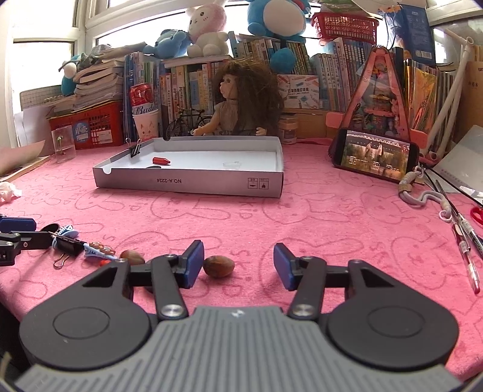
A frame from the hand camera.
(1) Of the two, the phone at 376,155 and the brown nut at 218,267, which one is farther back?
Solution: The phone
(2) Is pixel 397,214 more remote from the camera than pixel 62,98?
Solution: No
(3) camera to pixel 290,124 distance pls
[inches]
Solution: 21.5 inches
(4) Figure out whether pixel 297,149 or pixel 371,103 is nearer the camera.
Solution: Pixel 371,103
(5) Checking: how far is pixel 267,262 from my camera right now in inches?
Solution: 7.2 inches
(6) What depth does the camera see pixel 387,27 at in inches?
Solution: 18.7 inches
